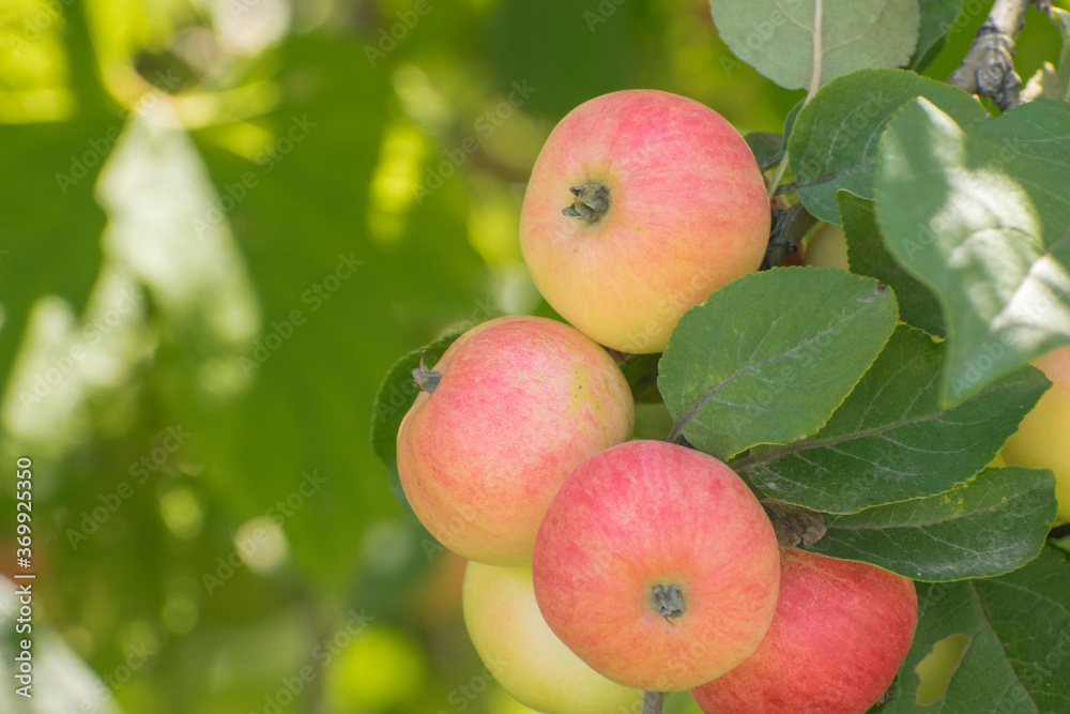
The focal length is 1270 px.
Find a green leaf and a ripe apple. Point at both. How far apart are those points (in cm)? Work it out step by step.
Green leaf: pixel (896, 435), depth ≈ 28.1 cm
Ripe apple: pixel (640, 214), depth ≈ 29.6 cm
Gap in the image plane ≈ 7.5 cm
Depth gap = 29.6 - 28.1 = 1.5 cm
Distance = sqrt(gap in the image plane^2 + depth gap^2) = sqrt(7.5^2 + 1.5^2) = 7.6 cm
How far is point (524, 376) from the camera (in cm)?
29.9
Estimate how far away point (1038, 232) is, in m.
0.229
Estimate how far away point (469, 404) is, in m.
0.296
